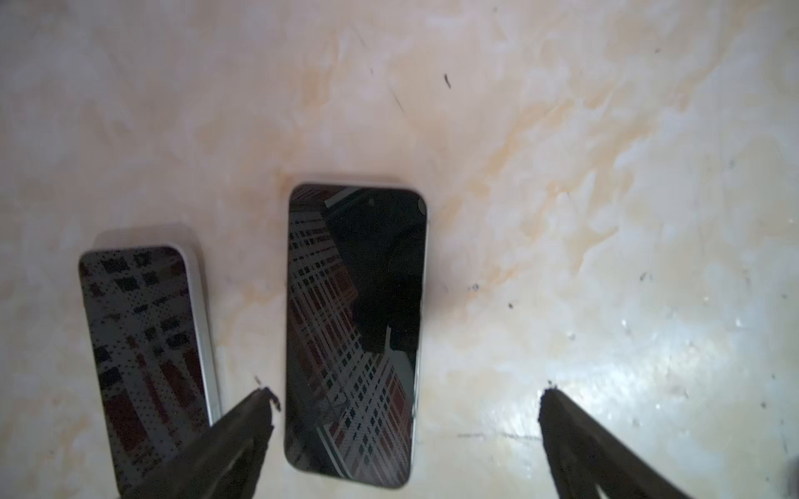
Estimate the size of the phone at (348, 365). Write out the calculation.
Real size: about 14.3 cm
Edges: (342, 477), (360, 186)
Size in pixels = sqrt((360 - 342)^2 + (477 - 186)^2) = 292 px
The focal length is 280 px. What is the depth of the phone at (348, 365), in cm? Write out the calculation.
Depth = focal length * real size / size in pixels = 280 * 14.3 / 292 = 13.7 cm
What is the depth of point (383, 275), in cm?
13.7
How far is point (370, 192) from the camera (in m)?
0.134
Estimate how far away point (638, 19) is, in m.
0.124
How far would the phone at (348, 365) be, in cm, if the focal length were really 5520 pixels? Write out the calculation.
Depth = focal length * real size / size in pixels = 5520 * 14.3 / 292 = 270.3 cm
